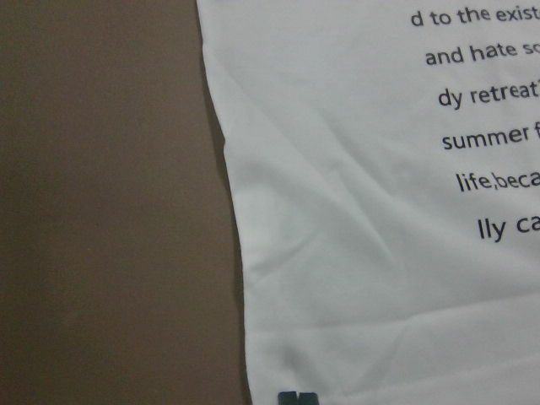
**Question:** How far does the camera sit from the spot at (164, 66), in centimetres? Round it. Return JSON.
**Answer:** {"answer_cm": 18}

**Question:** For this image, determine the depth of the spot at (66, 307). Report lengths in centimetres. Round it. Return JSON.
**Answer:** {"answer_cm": 16}

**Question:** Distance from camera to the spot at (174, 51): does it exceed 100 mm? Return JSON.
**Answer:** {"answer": true}

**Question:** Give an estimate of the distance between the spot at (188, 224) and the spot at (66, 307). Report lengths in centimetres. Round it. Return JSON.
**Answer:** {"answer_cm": 6}

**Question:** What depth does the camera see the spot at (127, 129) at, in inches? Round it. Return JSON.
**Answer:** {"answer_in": 7}

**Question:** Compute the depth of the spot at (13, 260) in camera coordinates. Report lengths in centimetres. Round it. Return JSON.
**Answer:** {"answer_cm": 16}

